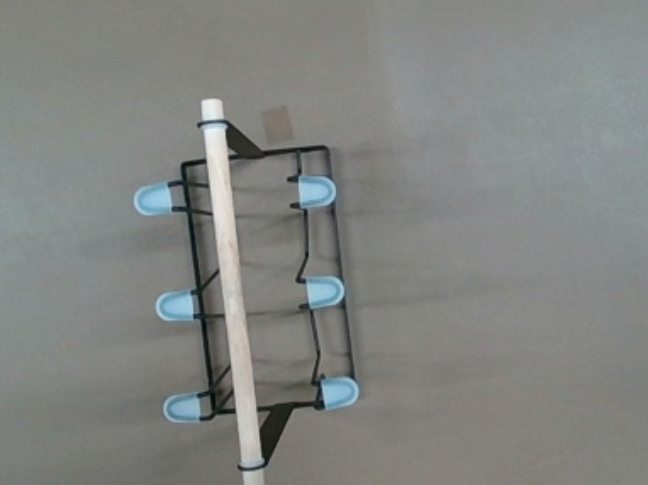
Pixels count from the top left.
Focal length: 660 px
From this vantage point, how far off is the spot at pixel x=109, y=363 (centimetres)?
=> about 60.1cm
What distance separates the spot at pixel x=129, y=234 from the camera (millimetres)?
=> about 599mm
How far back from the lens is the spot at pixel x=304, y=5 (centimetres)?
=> about 58.9cm
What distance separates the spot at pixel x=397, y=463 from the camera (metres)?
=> about 0.585m
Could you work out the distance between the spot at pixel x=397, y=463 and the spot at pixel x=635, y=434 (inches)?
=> about 8.6in
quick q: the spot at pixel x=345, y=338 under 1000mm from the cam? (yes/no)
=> yes
